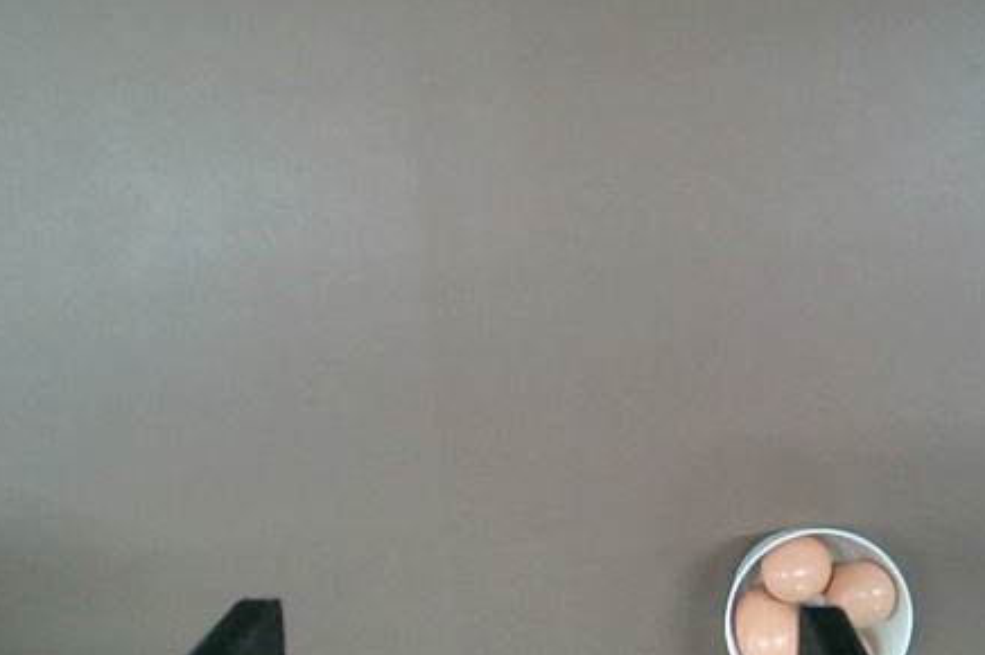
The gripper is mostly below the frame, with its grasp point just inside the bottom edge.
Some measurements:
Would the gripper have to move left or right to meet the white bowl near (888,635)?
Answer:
right
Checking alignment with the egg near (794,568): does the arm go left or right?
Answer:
right
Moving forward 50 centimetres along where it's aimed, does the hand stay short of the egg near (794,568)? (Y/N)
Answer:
N
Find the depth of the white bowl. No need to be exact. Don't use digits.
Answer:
fifty-four centimetres
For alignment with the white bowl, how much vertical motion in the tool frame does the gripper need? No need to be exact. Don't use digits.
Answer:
nineteen centimetres down
